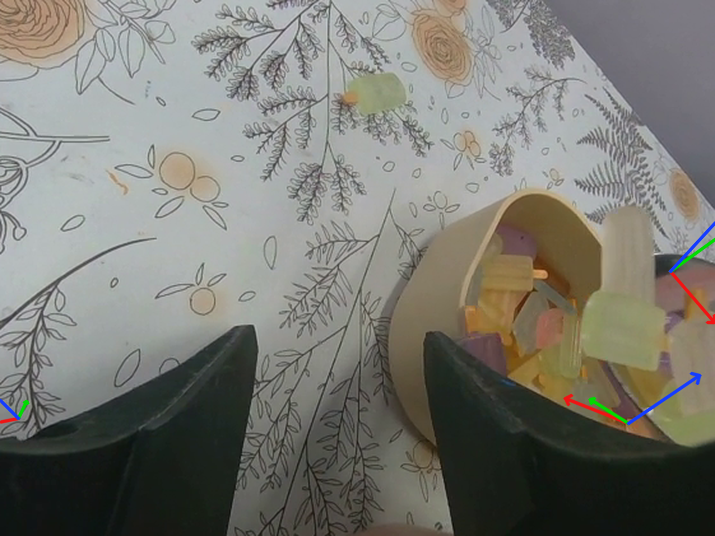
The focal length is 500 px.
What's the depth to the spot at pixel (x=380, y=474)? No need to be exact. 17 cm
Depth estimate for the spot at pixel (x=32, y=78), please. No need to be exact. 14 cm
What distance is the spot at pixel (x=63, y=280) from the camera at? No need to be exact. 13 cm
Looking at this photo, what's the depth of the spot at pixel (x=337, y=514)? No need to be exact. 16 cm
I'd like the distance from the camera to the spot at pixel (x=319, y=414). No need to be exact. 16 cm
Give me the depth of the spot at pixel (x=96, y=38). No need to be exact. 15 cm
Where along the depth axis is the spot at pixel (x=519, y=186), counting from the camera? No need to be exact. 26 cm
